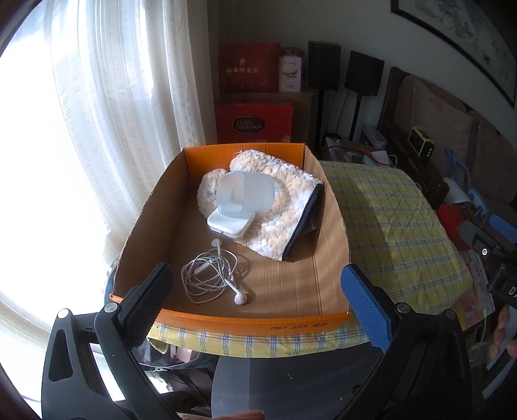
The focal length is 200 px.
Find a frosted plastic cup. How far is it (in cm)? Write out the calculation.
Position in the image: (243, 193)
Opposite edges: (245, 172), (245, 213)
Apparent span = 213 - 172 = 41 px
Actual span ≈ 5.7 cm
Depth = focal length * actual span / apparent span = 200 * 5.7 / 41 = 27.8 cm
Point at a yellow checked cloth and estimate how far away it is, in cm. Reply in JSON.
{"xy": [399, 242], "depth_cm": 29.7}
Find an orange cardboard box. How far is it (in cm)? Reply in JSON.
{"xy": [295, 296], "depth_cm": 24.4}
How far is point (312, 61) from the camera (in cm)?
64.4
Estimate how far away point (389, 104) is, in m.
0.859
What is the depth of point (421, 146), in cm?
54.6
